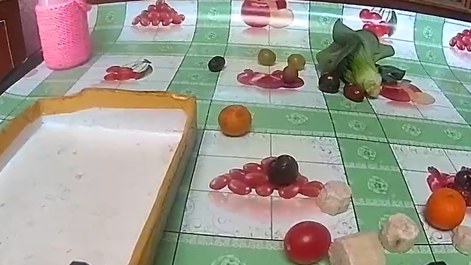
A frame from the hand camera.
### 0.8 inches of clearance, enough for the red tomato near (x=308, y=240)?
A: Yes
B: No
B

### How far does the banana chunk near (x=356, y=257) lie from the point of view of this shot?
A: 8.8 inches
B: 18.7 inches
A

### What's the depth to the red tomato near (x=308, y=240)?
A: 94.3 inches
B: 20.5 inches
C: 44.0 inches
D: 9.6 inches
D

